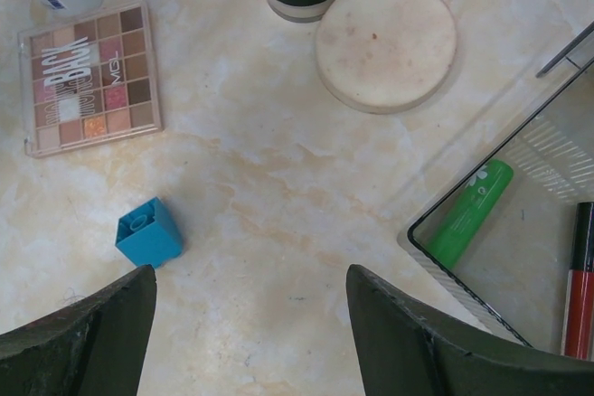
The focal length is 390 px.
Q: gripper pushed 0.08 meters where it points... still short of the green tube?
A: No.
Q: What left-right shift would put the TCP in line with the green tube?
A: Right 0.122 meters.
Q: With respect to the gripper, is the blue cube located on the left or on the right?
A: Left.
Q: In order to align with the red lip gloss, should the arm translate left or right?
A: Right.
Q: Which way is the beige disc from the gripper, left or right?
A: Right.
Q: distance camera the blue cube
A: 0.244 meters.
